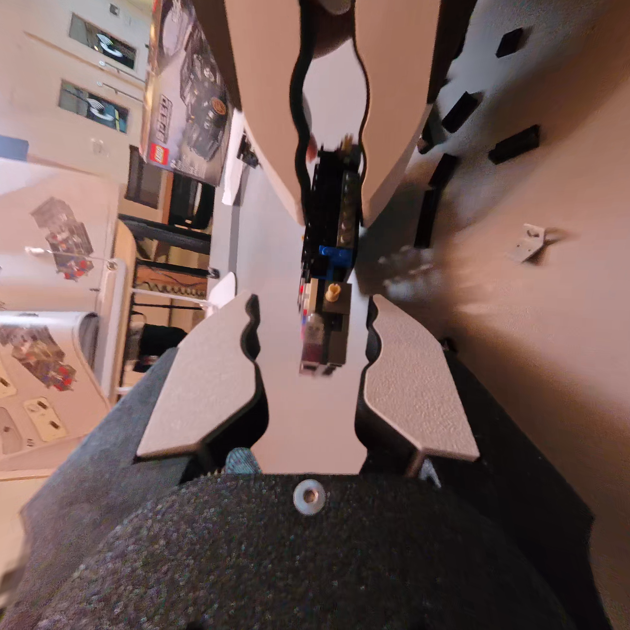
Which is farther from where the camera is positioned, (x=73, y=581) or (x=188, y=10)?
(x=188, y=10)

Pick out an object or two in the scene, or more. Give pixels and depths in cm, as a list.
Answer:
- grey table (545, 341): 10.2 cm

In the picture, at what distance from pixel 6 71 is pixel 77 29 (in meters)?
1.195

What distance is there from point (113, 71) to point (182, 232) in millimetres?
4753

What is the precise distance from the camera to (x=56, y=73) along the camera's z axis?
12.010 ft

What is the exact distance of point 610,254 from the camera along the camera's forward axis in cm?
9.0

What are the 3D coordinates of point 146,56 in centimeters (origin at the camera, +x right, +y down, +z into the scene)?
(-272.9, -418.3, 427.3)

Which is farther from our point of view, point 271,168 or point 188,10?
point 188,10

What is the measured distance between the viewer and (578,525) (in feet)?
0.285

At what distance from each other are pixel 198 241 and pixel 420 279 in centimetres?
61.0

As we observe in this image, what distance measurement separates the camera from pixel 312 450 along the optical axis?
0.215 m

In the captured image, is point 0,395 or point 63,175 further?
point 63,175

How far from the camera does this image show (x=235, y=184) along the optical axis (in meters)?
0.431

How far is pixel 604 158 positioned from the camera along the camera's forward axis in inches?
3.68

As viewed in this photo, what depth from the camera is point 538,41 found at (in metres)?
0.113

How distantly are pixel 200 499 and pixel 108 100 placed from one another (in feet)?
19.743

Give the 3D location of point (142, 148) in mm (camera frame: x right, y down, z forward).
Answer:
(-328, -317, 503)

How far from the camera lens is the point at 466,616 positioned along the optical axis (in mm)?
37
